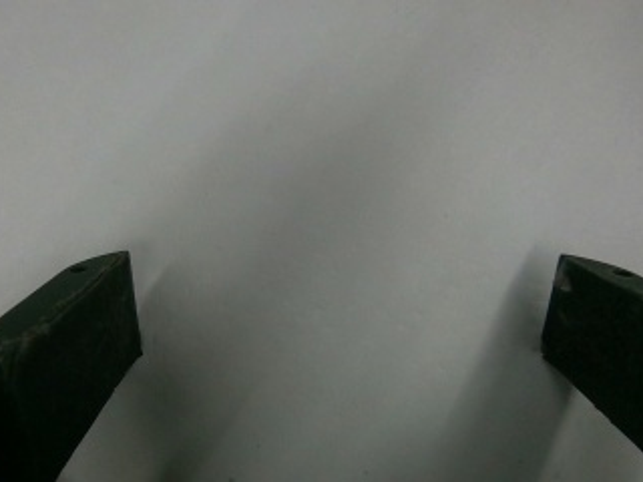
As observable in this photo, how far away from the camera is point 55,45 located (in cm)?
11.4

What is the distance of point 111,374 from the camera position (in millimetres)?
71

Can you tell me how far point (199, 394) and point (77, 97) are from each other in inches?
3.22

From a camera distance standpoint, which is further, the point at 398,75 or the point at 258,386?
the point at 398,75

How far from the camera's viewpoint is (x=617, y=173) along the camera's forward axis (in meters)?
0.110

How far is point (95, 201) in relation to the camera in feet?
0.338

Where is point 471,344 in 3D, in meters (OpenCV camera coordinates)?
(0.033, 0.023, 0.098)

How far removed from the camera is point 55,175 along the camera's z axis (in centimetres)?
10.4

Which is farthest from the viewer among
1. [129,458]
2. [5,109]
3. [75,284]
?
[5,109]

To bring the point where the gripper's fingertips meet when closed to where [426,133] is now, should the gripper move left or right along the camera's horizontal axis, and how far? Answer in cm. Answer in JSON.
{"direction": "right", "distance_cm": 2.2}

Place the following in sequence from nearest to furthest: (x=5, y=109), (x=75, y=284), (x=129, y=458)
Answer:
1. (x=75, y=284)
2. (x=129, y=458)
3. (x=5, y=109)

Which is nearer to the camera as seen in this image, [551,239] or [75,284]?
[75,284]

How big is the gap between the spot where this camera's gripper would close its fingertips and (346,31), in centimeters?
6.5

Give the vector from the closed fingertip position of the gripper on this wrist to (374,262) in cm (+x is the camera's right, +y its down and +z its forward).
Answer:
(0.8, -0.3, -1.2)

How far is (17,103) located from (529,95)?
13.3 cm

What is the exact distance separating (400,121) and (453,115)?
14 mm

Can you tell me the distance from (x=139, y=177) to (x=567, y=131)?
10.8cm

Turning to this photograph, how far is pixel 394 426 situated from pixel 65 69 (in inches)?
4.76

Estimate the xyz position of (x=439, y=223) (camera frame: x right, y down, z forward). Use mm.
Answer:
(28, -4, 105)

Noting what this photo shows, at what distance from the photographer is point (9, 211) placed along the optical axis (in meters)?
0.101

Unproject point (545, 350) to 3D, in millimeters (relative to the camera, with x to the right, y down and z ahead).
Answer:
(49, 24, 97)

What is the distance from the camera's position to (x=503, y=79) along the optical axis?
11.6 centimetres

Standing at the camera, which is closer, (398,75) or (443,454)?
(443,454)

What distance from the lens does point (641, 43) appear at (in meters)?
0.120

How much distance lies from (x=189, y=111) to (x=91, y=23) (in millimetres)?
40

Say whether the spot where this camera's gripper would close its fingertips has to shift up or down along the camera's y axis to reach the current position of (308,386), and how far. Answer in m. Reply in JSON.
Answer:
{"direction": "down", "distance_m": 0.024}

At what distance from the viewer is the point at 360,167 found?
0.108m
